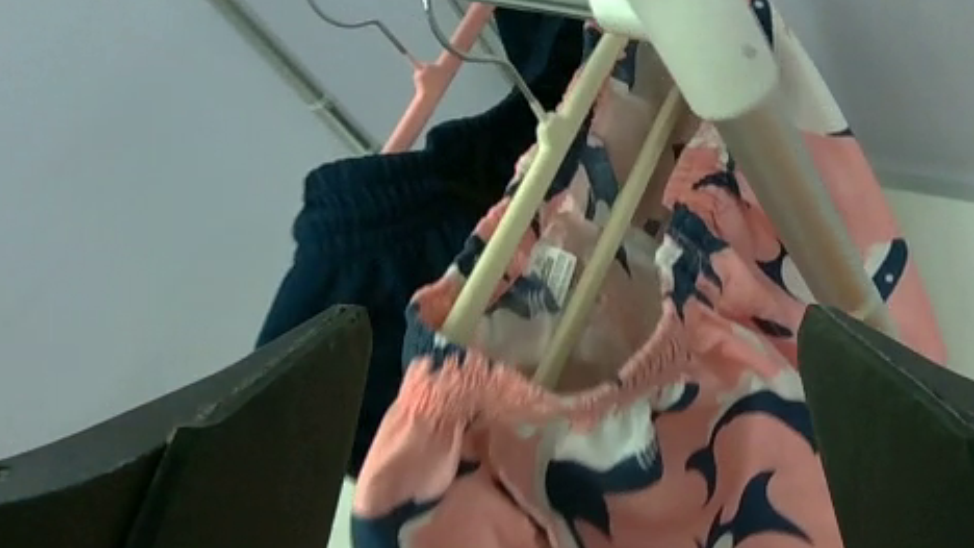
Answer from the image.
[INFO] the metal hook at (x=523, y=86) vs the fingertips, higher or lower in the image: Higher.
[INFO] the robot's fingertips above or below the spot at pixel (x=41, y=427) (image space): Above.
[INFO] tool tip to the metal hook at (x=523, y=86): 11 in.
